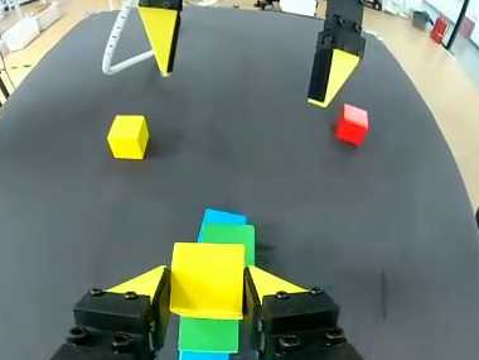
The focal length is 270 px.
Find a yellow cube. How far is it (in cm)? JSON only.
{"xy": [127, 137], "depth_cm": 22.9}
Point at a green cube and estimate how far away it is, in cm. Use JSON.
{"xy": [201, 334], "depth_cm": 11.5}
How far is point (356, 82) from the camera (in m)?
0.34
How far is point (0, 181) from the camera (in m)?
0.23
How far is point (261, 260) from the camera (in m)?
0.20
